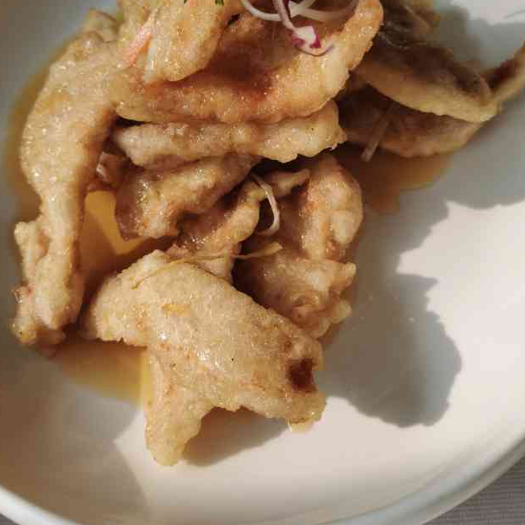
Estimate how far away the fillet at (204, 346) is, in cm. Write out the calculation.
Endpoints: (91, 304), (323, 408)
Actual span ≈ 8.2 cm
Span in pixels = √((323 - 91)² + (408 - 304)²) = 254 px
Focal length ≈ 610 px
Distance from the camera = focal length · actual span / span in pixels = 610 · 8.2 / 254 = 19.7 cm
